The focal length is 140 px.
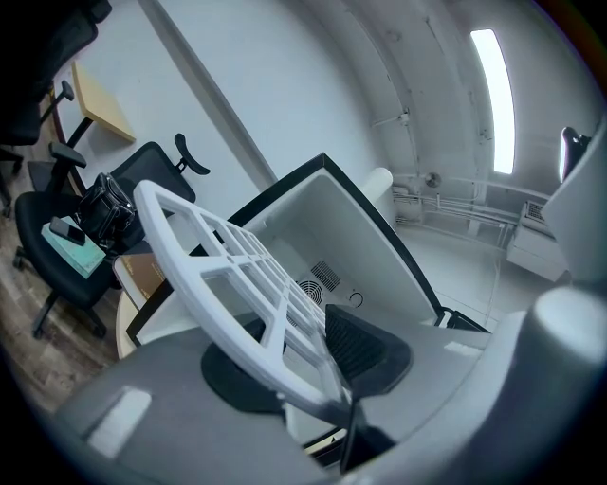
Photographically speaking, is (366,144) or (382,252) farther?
(366,144)

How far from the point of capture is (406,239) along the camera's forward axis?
2.108m

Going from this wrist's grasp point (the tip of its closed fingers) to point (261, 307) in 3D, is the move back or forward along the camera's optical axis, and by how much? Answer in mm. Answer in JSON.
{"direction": "back", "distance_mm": 43}

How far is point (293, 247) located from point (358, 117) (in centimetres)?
183.2

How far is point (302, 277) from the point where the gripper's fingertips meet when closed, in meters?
0.263

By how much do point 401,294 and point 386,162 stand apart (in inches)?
84.36

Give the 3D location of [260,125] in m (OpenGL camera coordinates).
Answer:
(-0.352, 0.909, -0.933)

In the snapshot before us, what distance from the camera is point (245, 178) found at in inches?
42.54

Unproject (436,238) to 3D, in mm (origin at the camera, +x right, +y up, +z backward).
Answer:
(2021, 25, -1742)

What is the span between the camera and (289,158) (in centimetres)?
113.8

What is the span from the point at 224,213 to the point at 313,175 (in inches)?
43.92

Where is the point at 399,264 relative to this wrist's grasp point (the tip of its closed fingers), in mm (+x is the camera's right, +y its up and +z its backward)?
(144, 13, -94)

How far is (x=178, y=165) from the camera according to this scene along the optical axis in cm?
72.7

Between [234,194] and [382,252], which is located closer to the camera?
[382,252]

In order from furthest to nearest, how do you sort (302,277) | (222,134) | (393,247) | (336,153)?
1. (336,153)
2. (222,134)
3. (302,277)
4. (393,247)

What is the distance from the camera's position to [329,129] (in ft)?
3.969

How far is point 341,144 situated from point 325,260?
1464 millimetres

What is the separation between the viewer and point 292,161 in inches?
45.57

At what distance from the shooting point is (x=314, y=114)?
1093mm

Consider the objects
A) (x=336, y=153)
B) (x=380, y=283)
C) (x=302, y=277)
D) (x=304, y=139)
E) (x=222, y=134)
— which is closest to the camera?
(x=380, y=283)

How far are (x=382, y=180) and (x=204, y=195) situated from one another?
1187 millimetres

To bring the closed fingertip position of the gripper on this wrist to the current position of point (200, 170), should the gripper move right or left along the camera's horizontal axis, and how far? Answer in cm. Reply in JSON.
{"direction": "left", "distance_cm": 68.7}

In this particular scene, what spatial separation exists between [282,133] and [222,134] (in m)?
0.484

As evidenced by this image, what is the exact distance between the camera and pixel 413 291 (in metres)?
0.214

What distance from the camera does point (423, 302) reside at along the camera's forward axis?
0.685 feet

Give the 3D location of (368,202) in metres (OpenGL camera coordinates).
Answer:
(0.096, 0.057, -0.203)

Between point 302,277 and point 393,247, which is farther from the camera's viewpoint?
point 302,277
